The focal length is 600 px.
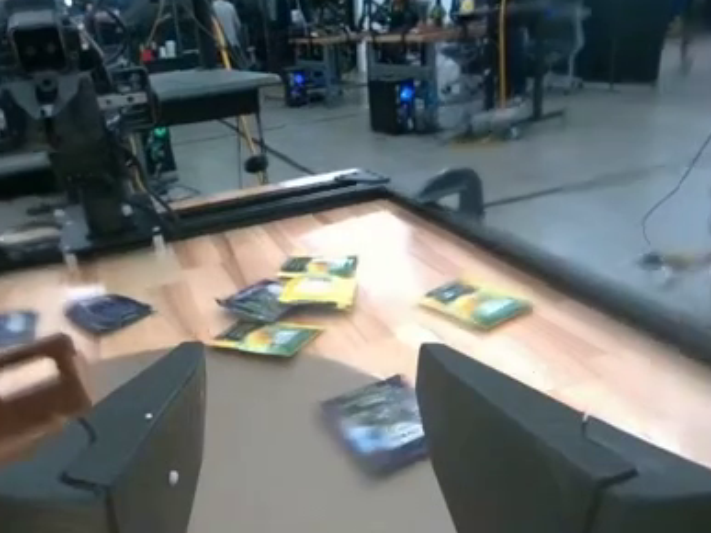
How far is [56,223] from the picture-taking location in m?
0.804

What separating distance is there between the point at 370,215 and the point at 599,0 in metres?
5.309

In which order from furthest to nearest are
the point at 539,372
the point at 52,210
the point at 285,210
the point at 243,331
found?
1. the point at 52,210
2. the point at 285,210
3. the point at 243,331
4. the point at 539,372

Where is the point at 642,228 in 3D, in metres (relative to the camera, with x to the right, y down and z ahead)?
(1.253, -0.168, 2.858)

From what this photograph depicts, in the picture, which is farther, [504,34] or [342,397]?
[504,34]

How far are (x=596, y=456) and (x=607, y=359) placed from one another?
0.403 metres

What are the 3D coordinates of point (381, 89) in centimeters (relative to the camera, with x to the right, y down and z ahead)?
(19.5, -147.6, 504.9)

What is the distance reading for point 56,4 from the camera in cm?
53.3

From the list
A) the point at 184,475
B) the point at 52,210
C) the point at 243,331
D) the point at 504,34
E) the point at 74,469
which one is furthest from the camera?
the point at 504,34

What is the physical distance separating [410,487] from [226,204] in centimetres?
54.9

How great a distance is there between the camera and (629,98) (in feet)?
18.173

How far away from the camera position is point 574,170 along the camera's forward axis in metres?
3.766

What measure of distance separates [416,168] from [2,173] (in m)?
3.300

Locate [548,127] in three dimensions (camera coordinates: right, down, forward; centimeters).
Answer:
(145.5, -106.8, 485.0)

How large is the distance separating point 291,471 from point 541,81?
493.2 centimetres

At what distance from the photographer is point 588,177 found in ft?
11.904

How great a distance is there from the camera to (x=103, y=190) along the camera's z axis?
0.674 meters

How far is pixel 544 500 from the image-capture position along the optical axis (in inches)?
2.88

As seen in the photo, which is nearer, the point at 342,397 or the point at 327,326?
the point at 342,397

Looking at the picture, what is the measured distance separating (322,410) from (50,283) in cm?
39.3

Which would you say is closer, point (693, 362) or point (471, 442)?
point (471, 442)

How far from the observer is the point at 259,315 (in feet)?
1.686

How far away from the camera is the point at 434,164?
13.565 feet
